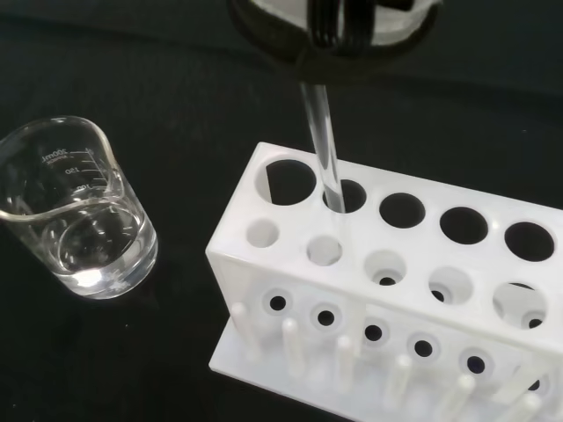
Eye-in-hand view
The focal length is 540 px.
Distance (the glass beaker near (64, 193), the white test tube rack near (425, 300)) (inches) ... 8.9
